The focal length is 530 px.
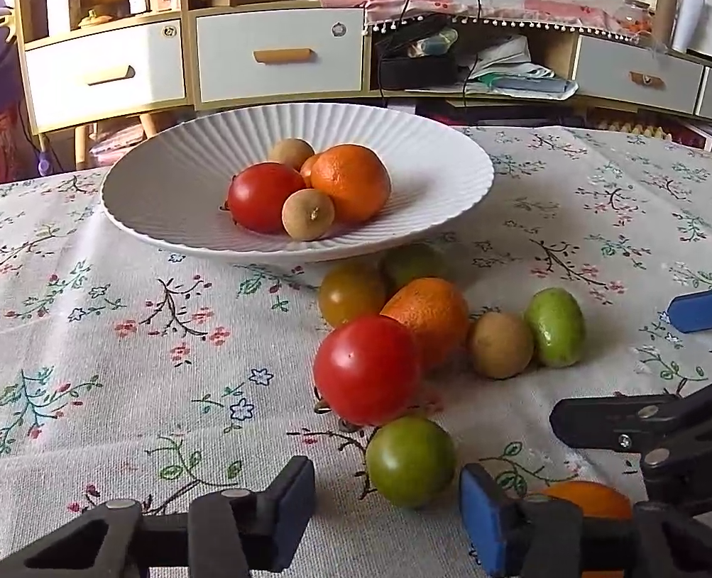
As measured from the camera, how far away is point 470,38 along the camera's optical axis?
1.165 meters

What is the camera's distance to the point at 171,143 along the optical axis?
12.36 inches

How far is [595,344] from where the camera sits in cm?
21.3

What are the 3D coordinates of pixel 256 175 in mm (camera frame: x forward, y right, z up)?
(264, -51, 59)

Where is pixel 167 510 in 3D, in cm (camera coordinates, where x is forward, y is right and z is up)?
(15.0, -6.1, -6.9)

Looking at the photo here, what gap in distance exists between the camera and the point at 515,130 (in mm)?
458

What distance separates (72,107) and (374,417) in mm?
1153

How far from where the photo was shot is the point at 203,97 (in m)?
1.077

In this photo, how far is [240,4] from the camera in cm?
98.3

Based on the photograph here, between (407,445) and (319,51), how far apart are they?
42.93 inches

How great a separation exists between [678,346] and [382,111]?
24.1cm

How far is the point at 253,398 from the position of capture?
7.45 inches

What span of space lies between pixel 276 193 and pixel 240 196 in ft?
0.061

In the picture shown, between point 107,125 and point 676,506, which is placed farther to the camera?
point 107,125

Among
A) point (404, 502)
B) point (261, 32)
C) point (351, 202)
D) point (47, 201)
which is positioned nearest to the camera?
point (404, 502)

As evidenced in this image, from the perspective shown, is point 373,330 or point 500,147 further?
point 500,147

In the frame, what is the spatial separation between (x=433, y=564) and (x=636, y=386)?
0.376ft

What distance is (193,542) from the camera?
7.9 cm

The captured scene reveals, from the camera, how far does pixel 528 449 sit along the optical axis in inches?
6.65

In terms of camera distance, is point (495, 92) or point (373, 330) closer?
point (373, 330)

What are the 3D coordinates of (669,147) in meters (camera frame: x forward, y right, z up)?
(0.469, 0.321, 0.158)

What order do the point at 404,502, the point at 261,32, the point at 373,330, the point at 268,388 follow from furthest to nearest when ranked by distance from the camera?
the point at 261,32
the point at 268,388
the point at 373,330
the point at 404,502

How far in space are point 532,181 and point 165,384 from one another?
287mm
